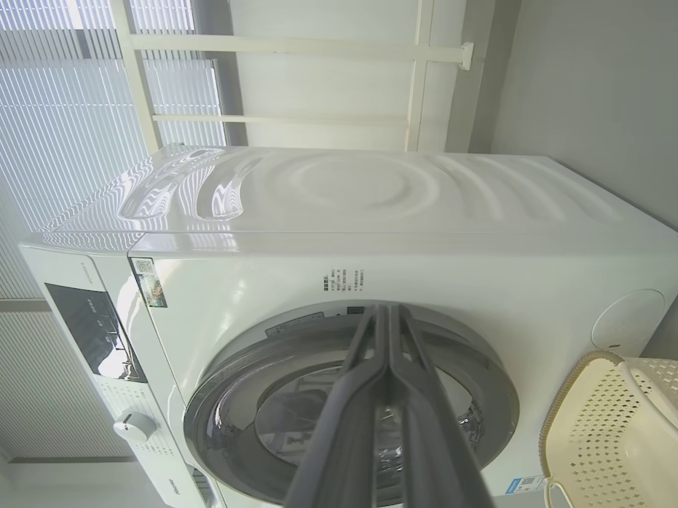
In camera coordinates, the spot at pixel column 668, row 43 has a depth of 48.3 centimetres.
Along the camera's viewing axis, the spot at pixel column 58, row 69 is 107.2 centimetres out.
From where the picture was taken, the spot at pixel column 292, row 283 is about 41.5 centimetres away.
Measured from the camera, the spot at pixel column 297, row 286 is 41.7 centimetres away.
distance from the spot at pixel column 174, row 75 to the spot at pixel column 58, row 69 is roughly 30.0 centimetres
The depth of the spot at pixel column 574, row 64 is 70.8 centimetres.
